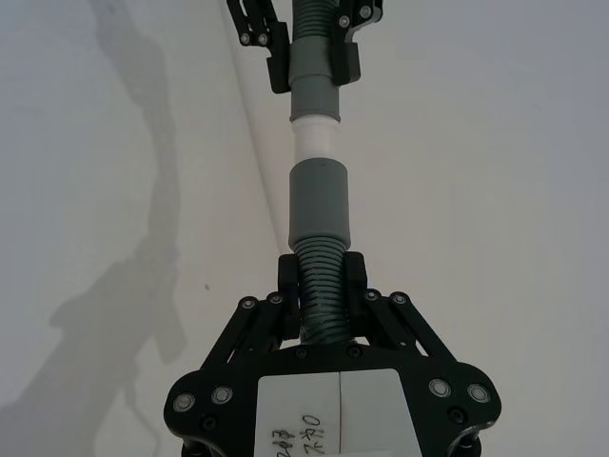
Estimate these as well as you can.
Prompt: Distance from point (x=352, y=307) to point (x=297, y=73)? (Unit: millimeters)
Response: 117 millimeters

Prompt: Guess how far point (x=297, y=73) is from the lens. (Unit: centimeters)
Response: 18.5 centimeters

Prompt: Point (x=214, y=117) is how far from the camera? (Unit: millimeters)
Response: 354 millimeters

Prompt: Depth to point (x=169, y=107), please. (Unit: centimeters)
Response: 30.1 centimeters

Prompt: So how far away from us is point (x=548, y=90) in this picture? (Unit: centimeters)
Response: 42.8 centimeters

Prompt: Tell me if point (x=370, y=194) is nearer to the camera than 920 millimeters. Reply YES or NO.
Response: YES

